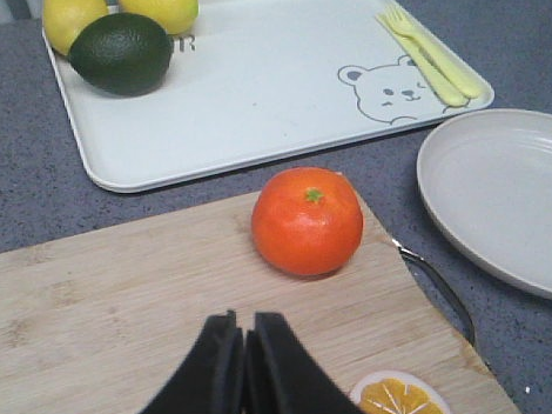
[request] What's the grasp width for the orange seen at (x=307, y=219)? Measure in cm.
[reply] 6.9 centimeters
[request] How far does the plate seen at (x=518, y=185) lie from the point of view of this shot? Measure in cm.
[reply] 45.9 centimeters
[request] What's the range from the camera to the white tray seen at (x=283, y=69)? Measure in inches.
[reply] 21.9 inches
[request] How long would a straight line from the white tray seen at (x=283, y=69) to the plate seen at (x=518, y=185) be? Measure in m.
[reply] 0.235 meters
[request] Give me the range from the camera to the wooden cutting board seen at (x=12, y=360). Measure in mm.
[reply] 326 millimeters
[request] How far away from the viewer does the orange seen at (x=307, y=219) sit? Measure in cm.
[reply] 34.6 centimeters
